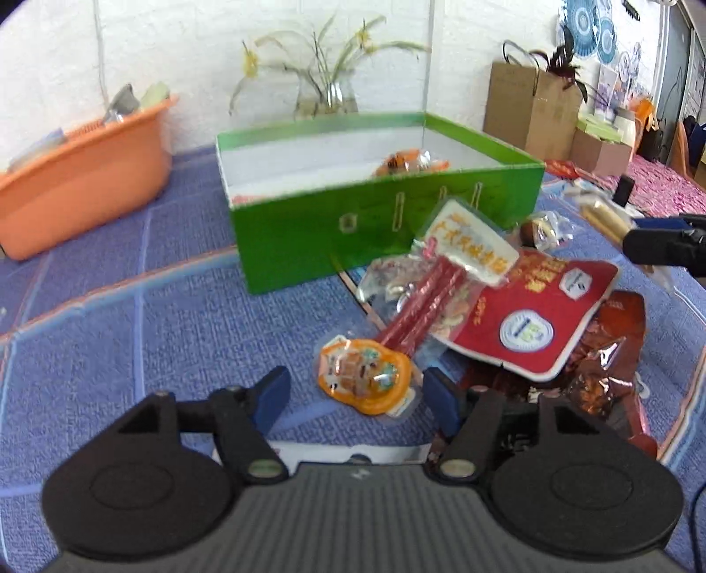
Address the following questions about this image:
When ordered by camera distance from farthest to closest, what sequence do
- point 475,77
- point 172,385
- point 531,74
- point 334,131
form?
point 475,77 → point 531,74 → point 334,131 → point 172,385

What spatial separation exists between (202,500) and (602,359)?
0.549ft

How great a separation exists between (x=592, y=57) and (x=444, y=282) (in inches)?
52.74

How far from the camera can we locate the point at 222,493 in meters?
0.049

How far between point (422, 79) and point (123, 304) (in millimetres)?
726

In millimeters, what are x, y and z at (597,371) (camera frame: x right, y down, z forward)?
(111, 37, 124)

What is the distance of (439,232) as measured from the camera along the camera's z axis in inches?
7.42

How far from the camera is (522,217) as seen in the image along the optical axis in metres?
0.298

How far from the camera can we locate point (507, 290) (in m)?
0.171

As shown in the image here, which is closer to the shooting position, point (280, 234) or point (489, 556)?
point (489, 556)

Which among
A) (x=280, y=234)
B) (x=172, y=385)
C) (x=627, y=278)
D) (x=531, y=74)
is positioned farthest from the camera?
(x=531, y=74)

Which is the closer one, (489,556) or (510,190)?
(489,556)

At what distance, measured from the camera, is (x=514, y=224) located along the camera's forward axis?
29.6cm

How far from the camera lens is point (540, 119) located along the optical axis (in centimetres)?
65.3

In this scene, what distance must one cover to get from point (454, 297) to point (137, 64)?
61.0 centimetres

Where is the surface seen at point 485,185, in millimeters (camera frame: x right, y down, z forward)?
(98, -87, 244)

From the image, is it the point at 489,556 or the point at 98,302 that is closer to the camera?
the point at 489,556

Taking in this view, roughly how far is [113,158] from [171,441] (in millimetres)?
344

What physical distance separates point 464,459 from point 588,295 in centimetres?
14.3

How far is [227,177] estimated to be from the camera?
34.4cm

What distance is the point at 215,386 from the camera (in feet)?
0.542

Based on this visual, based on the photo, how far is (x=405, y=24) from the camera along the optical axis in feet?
1.709

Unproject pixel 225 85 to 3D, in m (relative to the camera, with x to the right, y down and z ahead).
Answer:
(-0.247, -0.372, 0.464)
